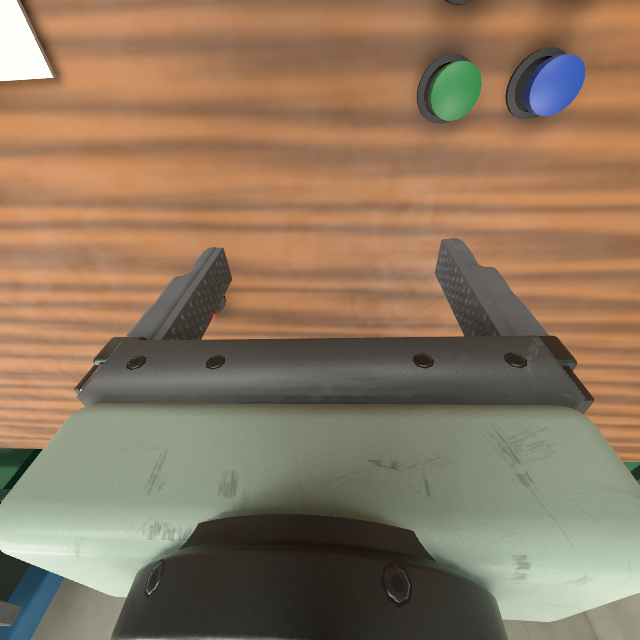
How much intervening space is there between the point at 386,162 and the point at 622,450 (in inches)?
23.76

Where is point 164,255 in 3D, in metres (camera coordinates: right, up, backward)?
(-0.154, 0.064, -0.300)

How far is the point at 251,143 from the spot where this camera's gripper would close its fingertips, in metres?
0.141

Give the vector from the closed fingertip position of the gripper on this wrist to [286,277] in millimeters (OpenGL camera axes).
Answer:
(-40, 12, -149)

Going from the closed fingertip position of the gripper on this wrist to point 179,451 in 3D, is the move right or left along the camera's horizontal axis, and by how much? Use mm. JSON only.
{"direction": "left", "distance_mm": 32}

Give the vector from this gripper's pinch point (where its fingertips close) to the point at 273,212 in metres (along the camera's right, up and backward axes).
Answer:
(-0.047, 0.063, -0.107)

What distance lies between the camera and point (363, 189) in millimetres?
252

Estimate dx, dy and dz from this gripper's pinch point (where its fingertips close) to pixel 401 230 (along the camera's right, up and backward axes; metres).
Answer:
(0.068, 0.049, -0.112)

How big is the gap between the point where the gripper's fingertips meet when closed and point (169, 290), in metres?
0.079

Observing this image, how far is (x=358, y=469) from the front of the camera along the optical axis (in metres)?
0.052

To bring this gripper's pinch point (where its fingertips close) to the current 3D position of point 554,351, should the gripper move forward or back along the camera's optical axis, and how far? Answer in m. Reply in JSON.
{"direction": "back", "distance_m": 0.075}

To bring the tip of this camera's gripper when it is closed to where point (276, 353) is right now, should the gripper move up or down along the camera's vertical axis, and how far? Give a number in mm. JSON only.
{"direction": "down", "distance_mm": 40}

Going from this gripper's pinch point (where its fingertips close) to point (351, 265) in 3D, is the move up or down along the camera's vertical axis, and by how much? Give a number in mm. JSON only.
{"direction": "up", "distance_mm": 22}

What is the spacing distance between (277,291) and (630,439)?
58.6 cm

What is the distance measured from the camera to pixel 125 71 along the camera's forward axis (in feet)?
0.687

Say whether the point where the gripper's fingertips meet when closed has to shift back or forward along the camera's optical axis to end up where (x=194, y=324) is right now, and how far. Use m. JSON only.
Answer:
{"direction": "back", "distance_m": 0.036}

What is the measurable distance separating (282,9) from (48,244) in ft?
0.963

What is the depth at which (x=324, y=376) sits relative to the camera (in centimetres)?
6.9

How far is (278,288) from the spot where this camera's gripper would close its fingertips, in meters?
0.165

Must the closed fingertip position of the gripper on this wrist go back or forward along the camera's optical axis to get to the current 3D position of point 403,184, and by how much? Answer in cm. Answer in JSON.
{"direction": "forward", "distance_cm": 8.7}
